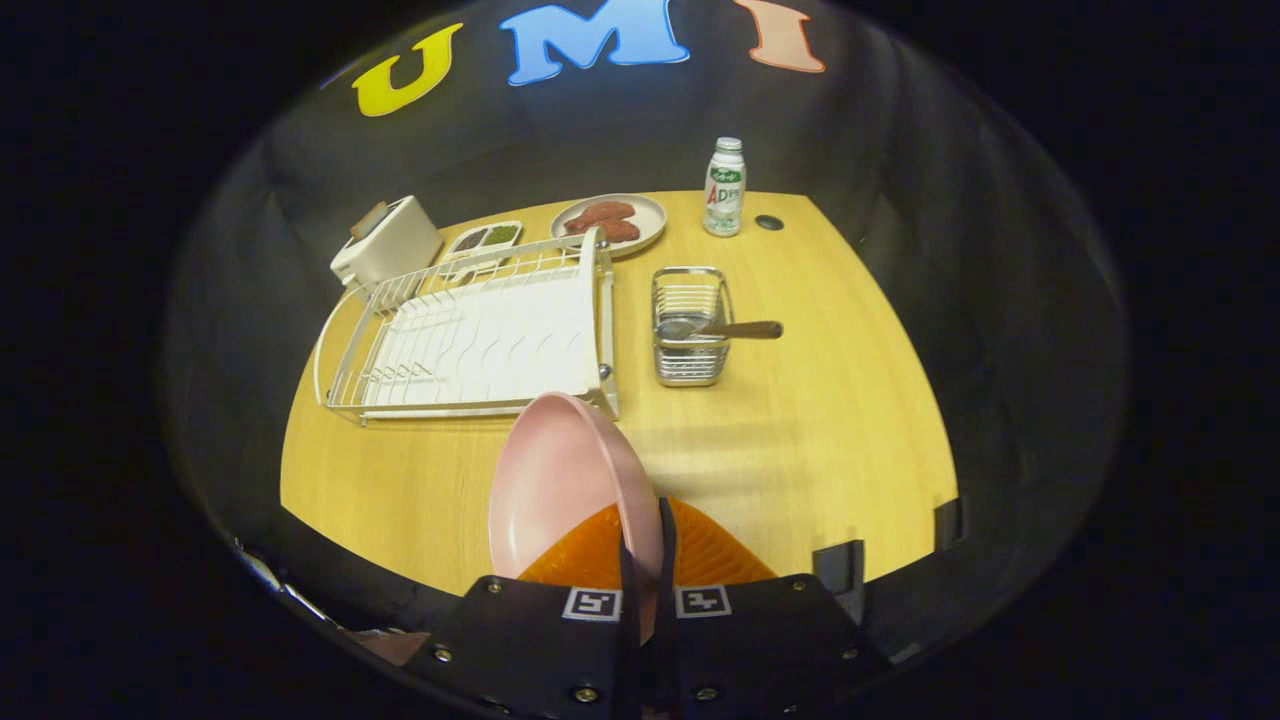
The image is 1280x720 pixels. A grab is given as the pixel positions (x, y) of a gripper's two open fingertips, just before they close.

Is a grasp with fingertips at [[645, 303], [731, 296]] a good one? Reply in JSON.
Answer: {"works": true}

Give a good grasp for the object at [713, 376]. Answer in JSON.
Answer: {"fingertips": [[650, 336], [740, 315]]}

